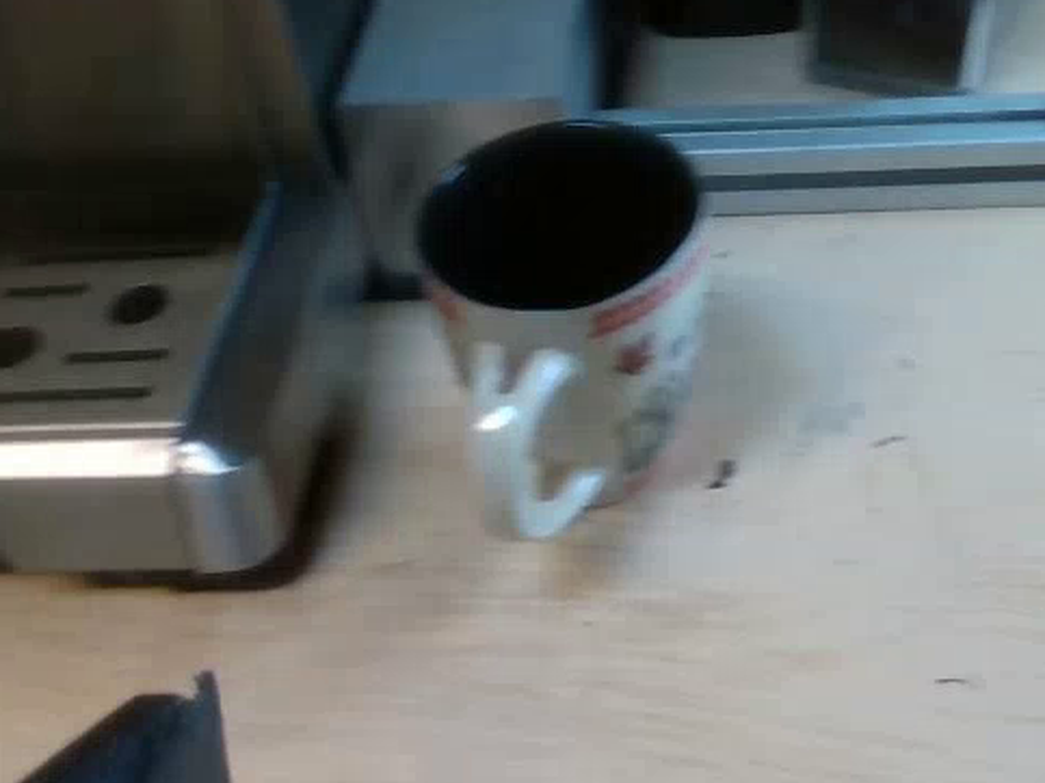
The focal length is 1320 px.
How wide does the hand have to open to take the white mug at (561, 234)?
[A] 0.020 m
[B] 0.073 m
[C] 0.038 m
B

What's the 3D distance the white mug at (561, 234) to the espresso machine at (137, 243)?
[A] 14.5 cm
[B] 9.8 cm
A

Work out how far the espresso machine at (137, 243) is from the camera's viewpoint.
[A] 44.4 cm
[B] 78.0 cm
A

